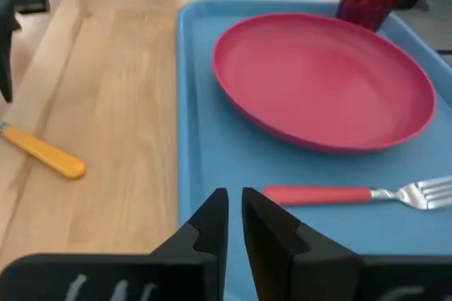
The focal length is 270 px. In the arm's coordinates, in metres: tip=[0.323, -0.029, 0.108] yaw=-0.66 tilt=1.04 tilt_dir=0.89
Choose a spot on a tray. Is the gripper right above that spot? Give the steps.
Tray: at (233, 158)
Spot straight below the gripper: (215, 277)
Gap right in the image: about 0.019 m
Gap up in the image: about 0.110 m
Image right, in the arm's axes = (cos(yaw), sin(yaw)) = (cos(-0.66), sin(-0.66)) = (0.790, -0.613)
Image up, in the arm's axes = (-sin(yaw), cos(yaw)) = (0.613, 0.790)
Move = gap right * image right + gap up * image up = 0.019 * (0.790, -0.613) + 0.110 * (0.613, 0.790) = (0.082, 0.075) m
Goal = tip + move = (0.323, -0.029) + (0.082, 0.075) = (0.405, 0.046) m
Length of the move = sqrt(0.082^2 + 0.075^2) = 0.111 m
Lined up (within 0.02 m)? 0.111 >= 0.02, so no
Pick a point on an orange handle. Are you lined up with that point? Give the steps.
Orange handle: at (67, 164)
Spot straight below the gripper: (215, 277)
Gap right in the image: about -0.133 m
Gap up in the image: about 0.091 m
Image right, in the arm's axes = (cos(yaw), sin(yaw)) = (cos(-0.66), sin(-0.66)) = (0.790, -0.613)
Image up, in the arm's axes = (-sin(yaw), cos(yaw)) = (0.613, 0.790)
Move = gap right * image right + gap up * image up = -0.133 * (0.790, -0.613) + 0.091 * (0.613, 0.790) = (-0.049, 0.153) m
Goal = tip + move = (0.323, -0.029) + (-0.049, 0.153) = (0.274, 0.124) m
Length of the move = sqrt((-0.049)^2 + 0.153^2) = 0.161 m
Lined up (within 0.02 m)? 0.161 >= 0.02, so no
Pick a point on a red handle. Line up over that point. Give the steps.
Red handle: at (288, 196)
Spot straight below the gripper: (215, 277)
Gap right in the image: about 0.064 m
Gap up in the image: about 0.066 m
Image right, in the arm's axes = (cos(yaw), sin(yaw)) = (cos(-0.66), sin(-0.66)) = (0.790, -0.613)
Image up, in the arm's axes = (-sin(yaw), cos(yaw)) = (0.613, 0.790)
Move = gap right * image right + gap up * image up = 0.064 * (0.790, -0.613) + 0.066 * (0.613, 0.790) = (0.091, 0.013) m
Goal = tip + move = (0.323, -0.029) + (0.091, 0.013) = (0.414, -0.016) m
Length of the move = sqrt(0.091^2 + 0.013^2) = 0.092 m
Lined up before moving (within 0.02 m)? 0.092 >= 0.02, so no
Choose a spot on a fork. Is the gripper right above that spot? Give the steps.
Fork: at (428, 195)
Spot straight below the gripper: (215, 277)
Gap right in the image: about 0.197 m
Gap up in the image: about 0.072 m
Image right, in the arm's axes = (cos(yaw), sin(yaw)) = (cos(-0.66), sin(-0.66)) = (0.790, -0.613)
Image up, in the arm's axes = (-sin(yaw), cos(yaw)) = (0.613, 0.790)
Move = gap right * image right + gap up * image up = 0.197 * (0.790, -0.613) + 0.072 * (0.613, 0.790) = (0.200, -0.064) m
Goal = tip + move = (0.323, -0.029) + (0.200, -0.064) = (0.523, -0.093) m
Length of the move = sqrt(0.200^2 + (-0.064)^2) = 0.210 m
Lined up (within 0.02 m)? 0.210 >= 0.02, so no
